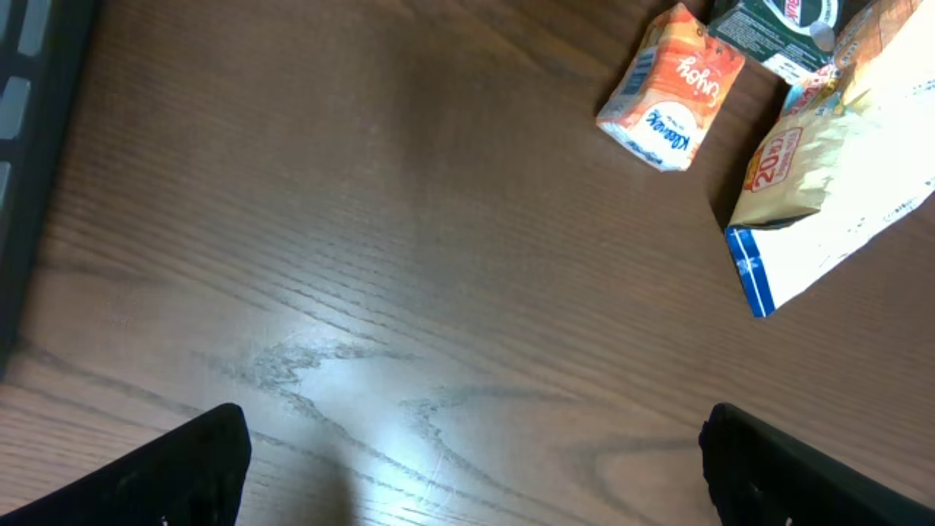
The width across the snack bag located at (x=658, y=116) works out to 5.3 cm.
